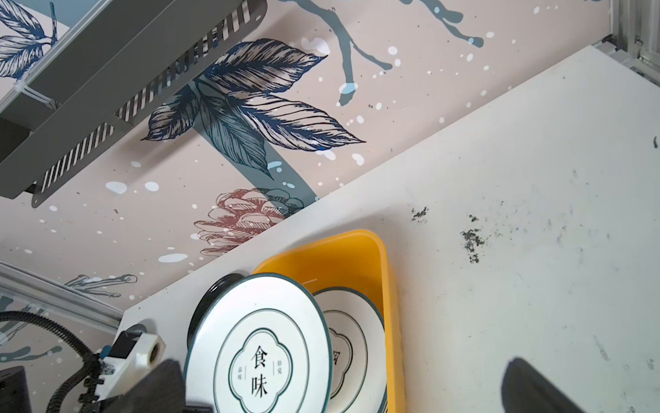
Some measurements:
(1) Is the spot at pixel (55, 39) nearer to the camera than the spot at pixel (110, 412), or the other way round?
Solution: The spot at pixel (110, 412).
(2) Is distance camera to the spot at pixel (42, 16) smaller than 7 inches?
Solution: Nope.
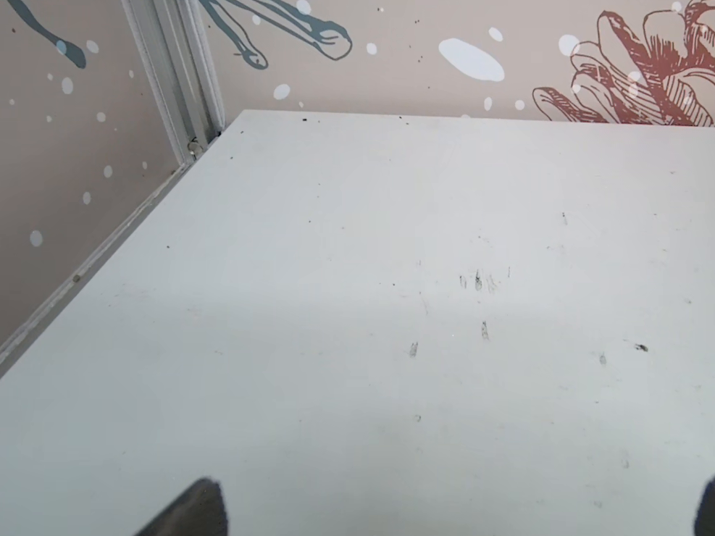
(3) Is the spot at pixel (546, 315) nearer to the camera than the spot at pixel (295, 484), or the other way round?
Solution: The spot at pixel (295, 484).
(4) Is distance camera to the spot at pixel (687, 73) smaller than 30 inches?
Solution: Yep.
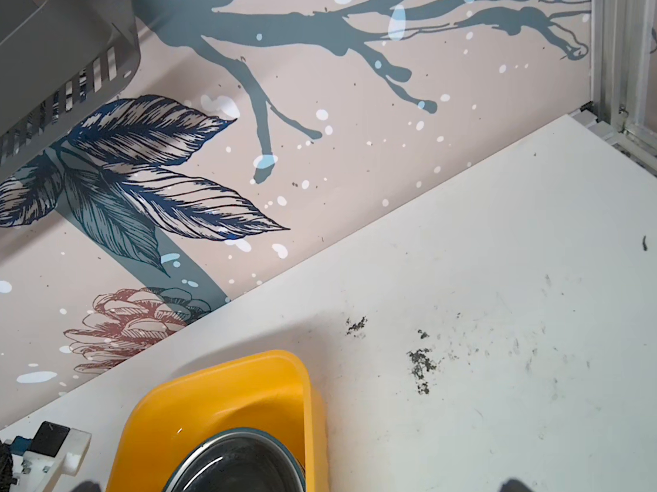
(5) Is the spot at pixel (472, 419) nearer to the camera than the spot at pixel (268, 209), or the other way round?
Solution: The spot at pixel (472, 419).
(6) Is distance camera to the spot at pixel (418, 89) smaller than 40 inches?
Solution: Yep.
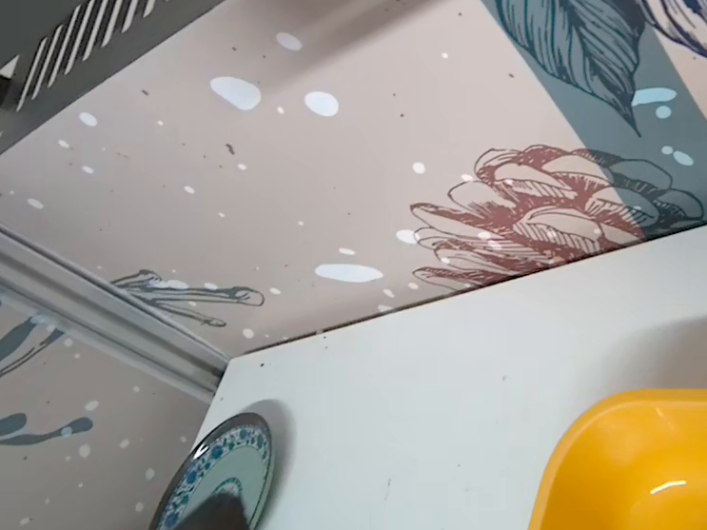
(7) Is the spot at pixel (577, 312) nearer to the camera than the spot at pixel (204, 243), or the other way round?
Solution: The spot at pixel (577, 312).
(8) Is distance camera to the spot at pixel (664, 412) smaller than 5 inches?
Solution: Nope.
